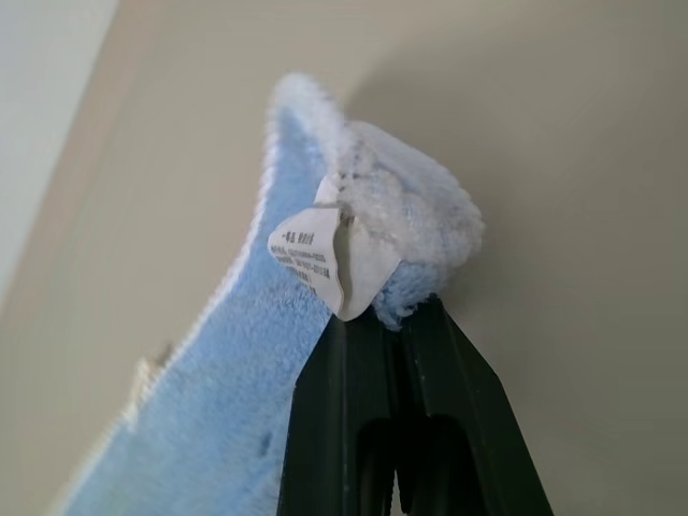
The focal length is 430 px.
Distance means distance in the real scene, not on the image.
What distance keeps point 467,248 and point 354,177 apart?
25 mm

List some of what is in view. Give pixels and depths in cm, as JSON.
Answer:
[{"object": "printed white tag", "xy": [323, 261], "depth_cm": 7.4}]

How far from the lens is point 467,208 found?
0.274ft

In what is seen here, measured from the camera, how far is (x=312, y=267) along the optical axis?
0.252 feet

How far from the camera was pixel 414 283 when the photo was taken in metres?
0.071

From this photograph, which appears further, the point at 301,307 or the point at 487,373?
the point at 301,307

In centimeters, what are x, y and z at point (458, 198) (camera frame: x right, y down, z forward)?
(2.4, -1.2, 8.4)

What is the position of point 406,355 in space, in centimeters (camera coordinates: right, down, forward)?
(1.1, 1.5, 6.7)

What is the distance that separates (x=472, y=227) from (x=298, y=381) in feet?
0.144

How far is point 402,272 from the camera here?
0.232ft

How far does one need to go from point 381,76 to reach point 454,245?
0.087 metres

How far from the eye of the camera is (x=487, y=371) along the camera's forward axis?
0.066 metres

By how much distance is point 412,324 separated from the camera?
0.223ft

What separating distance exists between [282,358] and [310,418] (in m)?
0.056

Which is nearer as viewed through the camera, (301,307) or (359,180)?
(359,180)

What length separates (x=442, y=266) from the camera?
7.4cm

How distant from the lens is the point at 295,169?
126 millimetres
